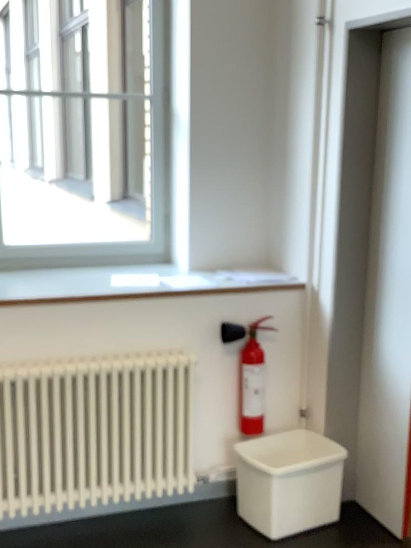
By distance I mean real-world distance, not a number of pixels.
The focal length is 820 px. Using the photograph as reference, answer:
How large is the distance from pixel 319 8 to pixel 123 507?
7.23 ft

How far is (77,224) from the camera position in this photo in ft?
13.4

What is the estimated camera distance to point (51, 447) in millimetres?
3177

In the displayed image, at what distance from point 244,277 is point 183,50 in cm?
107

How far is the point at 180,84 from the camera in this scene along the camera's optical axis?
3805 millimetres

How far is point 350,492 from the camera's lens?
3.60 meters

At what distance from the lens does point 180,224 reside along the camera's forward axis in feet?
12.8

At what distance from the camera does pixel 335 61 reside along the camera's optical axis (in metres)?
3.29

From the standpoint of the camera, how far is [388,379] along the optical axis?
3225 mm

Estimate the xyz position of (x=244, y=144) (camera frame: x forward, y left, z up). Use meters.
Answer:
(3.87, -0.18, 0.60)

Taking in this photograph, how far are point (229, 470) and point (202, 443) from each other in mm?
207

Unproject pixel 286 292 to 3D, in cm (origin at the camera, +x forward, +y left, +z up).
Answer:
(357, -35, -8)

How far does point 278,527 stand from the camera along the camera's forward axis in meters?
3.22

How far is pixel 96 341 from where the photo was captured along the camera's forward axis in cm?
335

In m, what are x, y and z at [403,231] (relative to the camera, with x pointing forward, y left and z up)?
(3.10, -0.75, 0.16)
